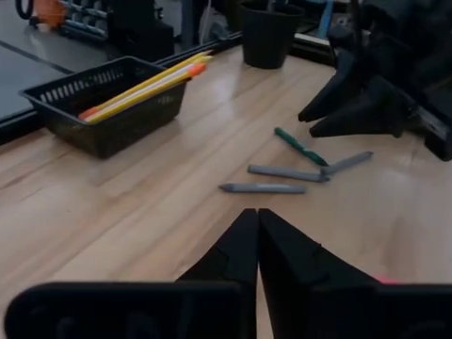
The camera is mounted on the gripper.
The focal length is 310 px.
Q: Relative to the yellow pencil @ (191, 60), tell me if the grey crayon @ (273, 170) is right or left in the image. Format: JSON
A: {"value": "right"}
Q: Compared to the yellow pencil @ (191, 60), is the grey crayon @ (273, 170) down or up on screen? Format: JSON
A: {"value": "down"}
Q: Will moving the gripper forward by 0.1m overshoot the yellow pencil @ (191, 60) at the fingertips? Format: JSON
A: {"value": false}
